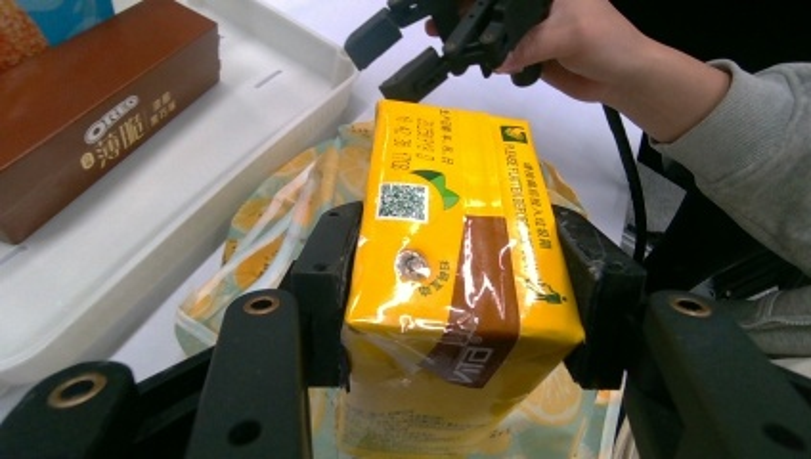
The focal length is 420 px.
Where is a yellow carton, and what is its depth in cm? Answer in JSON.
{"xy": [463, 329], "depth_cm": 7.3}
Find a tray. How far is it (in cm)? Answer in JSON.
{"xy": [94, 272], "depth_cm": 23.5}
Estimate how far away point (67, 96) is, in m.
0.23
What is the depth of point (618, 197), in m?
0.42
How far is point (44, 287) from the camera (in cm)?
22.4
